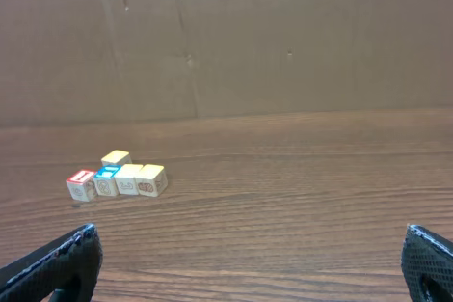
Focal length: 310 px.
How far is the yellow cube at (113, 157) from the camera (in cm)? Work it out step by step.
True span ≈ 4.2 cm
Edges: (101, 158), (129, 156)
Apparent span = √((129 − 101)² + (158 − 156)²) = 28 px
Distance from the camera = focal length × true span / apparent span = 310 × 4.2 / 28 = 46.5 cm
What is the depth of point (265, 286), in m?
0.285
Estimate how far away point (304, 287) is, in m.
0.281
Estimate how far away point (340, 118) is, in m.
0.585
